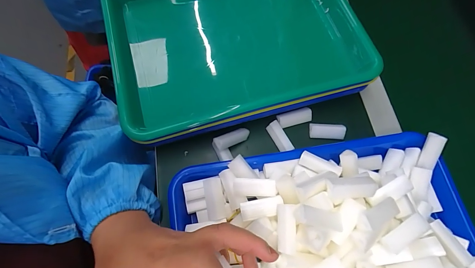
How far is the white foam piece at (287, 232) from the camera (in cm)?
25.7
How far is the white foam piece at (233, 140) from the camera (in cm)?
33.2
